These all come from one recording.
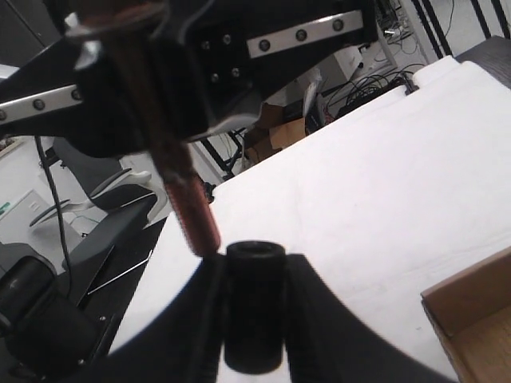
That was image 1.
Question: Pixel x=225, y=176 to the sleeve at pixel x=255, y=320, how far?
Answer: 2.83 meters

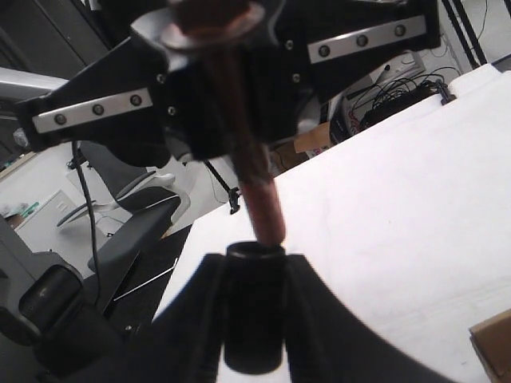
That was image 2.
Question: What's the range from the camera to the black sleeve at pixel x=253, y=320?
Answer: 0.11 meters

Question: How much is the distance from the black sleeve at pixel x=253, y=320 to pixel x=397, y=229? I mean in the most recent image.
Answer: 0.37 meters

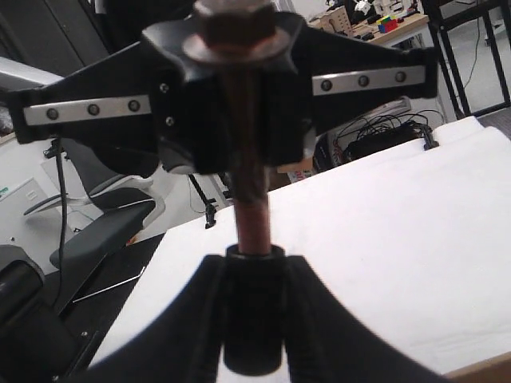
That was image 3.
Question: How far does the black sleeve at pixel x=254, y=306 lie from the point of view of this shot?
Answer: 0.10 meters

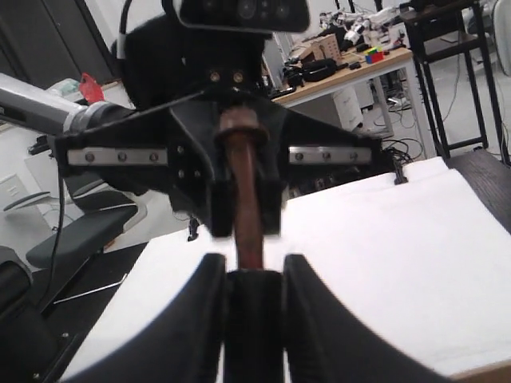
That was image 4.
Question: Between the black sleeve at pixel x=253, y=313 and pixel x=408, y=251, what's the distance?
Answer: 0.45 meters

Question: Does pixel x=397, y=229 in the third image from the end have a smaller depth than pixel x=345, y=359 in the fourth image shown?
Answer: no

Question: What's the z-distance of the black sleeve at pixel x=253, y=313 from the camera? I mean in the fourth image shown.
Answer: 0.10 meters

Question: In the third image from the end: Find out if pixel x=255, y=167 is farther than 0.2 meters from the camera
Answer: no

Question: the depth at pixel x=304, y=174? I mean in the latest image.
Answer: 0.22 meters

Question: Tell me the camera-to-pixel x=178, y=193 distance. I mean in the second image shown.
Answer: 2.21 meters

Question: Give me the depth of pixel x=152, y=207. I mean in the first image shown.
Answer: 2.14 meters

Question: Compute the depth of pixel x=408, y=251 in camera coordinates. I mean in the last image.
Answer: 0.51 meters

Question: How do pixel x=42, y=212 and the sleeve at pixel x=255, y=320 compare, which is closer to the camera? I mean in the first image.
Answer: the sleeve at pixel x=255, y=320

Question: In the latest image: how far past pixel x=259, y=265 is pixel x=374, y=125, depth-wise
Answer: 3.24 meters

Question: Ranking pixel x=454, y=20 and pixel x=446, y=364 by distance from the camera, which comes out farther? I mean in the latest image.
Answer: pixel x=454, y=20

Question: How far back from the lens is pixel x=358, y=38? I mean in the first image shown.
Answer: 0.16 meters

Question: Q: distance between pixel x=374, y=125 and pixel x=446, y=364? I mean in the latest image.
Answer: 3.17 meters

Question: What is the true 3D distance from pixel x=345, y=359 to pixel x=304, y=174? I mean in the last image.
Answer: 0.15 meters

